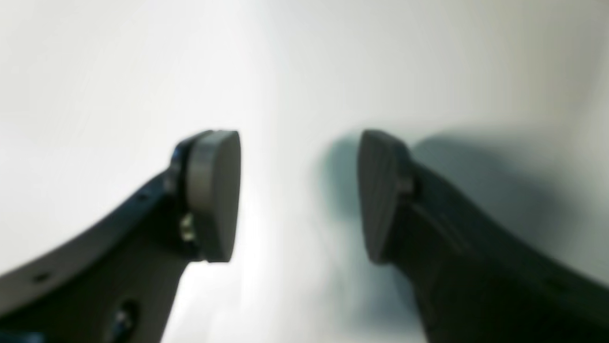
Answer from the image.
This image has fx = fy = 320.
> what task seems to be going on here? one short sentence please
it's hard to say, since the gripper is just open over a blurry pale surface with nothing clearly held.
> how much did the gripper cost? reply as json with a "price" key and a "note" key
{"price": null, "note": "can't tell the price from a photo"}
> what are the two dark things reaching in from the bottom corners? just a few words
the gripper's fingers
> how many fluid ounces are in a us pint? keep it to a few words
16 fluid ounces
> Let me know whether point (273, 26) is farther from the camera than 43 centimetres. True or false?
False.
